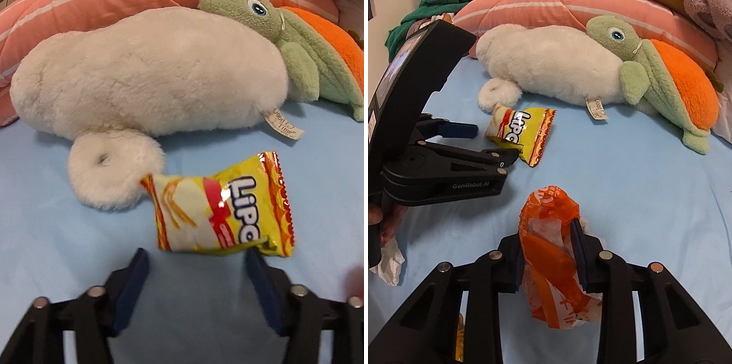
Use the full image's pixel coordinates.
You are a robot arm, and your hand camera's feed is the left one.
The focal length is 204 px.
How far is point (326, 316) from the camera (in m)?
0.06
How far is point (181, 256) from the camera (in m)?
0.12
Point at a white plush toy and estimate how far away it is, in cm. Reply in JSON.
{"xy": [147, 85], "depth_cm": 10.8}
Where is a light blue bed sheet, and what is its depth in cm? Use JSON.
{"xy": [31, 217], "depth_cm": 13.3}
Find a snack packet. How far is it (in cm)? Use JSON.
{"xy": [223, 208], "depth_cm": 10.7}
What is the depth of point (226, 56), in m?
0.11
